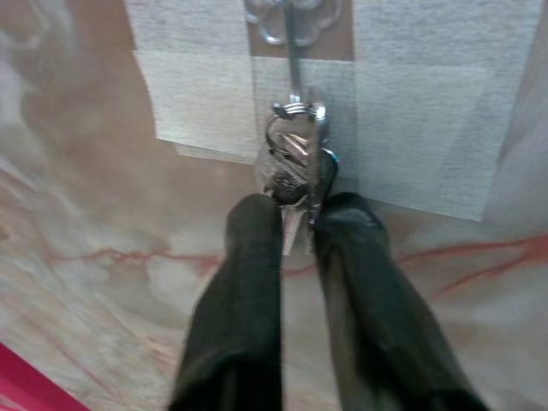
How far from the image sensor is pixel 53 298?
267mm

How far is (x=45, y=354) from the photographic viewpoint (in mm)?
415

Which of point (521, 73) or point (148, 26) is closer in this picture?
point (521, 73)

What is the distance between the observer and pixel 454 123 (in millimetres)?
84

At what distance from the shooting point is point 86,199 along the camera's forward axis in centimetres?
15.8

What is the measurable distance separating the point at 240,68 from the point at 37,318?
1.113ft

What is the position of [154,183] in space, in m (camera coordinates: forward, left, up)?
(0.135, 0.046, 0.009)

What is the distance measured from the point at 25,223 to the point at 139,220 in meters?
0.09

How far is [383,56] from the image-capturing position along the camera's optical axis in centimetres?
7.9

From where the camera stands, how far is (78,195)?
15.8 cm

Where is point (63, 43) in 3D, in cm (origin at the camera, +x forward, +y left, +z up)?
(10.5, 6.4, 5.0)

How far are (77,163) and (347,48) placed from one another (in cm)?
11.7

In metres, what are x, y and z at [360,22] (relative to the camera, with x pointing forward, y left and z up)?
(0.076, -0.019, 0.041)

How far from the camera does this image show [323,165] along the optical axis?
0.10 meters

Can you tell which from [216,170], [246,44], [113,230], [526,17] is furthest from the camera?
[113,230]

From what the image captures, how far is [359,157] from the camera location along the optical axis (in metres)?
0.10

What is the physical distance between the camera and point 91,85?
11.2 centimetres

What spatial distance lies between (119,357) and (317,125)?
32.3cm

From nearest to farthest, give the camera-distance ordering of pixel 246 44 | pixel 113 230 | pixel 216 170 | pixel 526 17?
pixel 526 17, pixel 246 44, pixel 216 170, pixel 113 230

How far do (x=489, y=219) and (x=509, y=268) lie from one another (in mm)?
23

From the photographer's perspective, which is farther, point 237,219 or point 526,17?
point 237,219

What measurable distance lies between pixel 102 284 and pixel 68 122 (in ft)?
0.41

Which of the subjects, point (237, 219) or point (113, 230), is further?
point (113, 230)
